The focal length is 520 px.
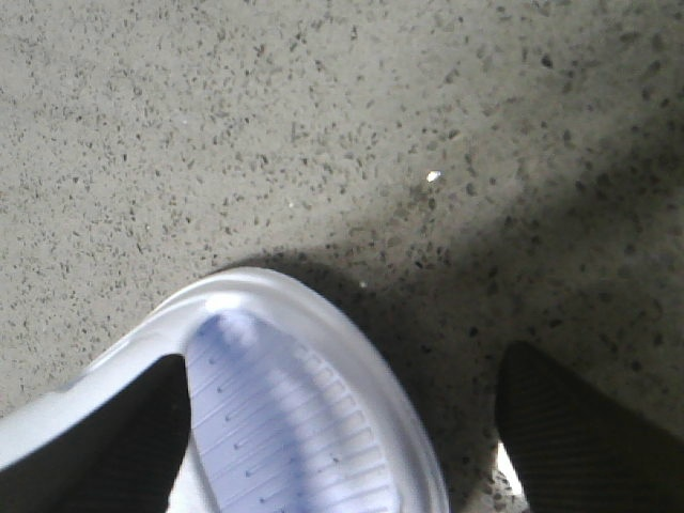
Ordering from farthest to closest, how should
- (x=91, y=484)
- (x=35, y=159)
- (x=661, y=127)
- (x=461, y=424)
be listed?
(x=35, y=159), (x=461, y=424), (x=661, y=127), (x=91, y=484)

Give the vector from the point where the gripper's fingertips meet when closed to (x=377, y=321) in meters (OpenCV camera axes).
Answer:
(0.008, -0.011, 0.028)

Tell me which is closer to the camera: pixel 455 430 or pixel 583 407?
pixel 583 407

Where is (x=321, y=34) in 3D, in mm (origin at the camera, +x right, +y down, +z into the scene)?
(-7, -62, 155)

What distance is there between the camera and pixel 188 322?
0.474 feet

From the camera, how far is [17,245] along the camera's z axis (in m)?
0.239

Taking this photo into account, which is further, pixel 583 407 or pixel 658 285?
pixel 658 285

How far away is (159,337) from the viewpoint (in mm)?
145

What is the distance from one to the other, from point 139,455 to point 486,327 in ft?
0.270

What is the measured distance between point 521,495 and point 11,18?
0.279 metres

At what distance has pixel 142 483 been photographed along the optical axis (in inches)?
3.53

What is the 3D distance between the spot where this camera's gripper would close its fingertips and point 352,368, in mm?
4

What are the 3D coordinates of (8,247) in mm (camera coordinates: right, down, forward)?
(-156, 1, 243)

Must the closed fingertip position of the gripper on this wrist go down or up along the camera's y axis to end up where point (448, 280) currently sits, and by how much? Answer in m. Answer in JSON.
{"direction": "up", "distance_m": 0.023}

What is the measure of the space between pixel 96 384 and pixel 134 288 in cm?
5.7

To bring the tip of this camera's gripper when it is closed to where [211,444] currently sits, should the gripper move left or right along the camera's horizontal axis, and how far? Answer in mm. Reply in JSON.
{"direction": "left", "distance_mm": 38}

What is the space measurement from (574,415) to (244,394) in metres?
0.091

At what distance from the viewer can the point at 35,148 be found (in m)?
0.231

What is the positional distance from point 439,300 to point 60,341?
17.1 centimetres

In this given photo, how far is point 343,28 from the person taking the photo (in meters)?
0.151

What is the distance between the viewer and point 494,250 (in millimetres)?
129

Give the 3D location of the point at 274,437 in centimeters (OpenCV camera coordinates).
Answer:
(-2.0, 5.3, 14.4)

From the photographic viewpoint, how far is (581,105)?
11.9 cm

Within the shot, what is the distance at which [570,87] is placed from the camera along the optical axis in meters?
0.120

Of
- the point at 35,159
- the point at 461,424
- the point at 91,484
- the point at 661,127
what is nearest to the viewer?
the point at 91,484

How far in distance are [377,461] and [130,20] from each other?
0.178 metres

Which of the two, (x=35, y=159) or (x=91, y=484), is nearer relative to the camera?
(x=91, y=484)
